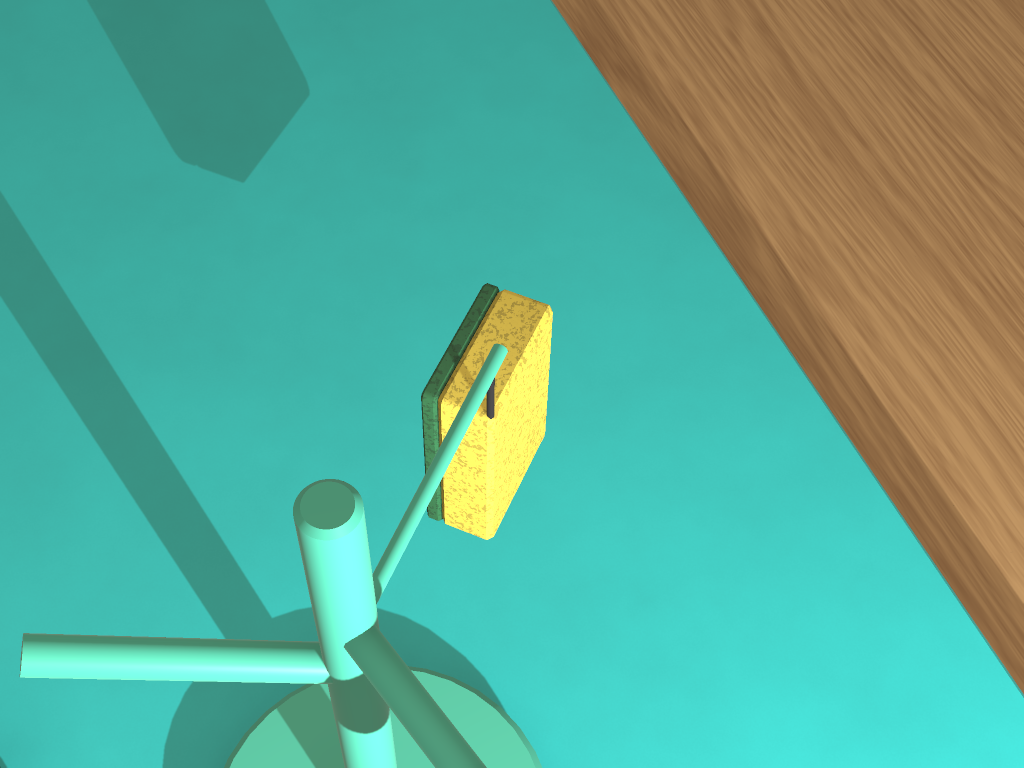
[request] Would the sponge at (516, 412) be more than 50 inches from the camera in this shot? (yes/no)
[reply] No
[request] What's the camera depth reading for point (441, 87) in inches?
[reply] 32.9
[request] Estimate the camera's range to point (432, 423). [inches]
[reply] 21.6
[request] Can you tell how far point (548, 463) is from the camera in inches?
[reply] 27.7
